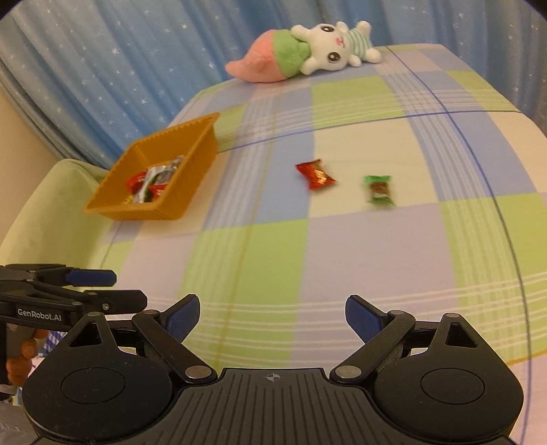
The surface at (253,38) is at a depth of sixty-five centimetres.
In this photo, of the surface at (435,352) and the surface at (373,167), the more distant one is the surface at (373,167).
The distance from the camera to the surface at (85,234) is one hundred seven centimetres.
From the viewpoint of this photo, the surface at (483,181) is twenty-two centimetres away.
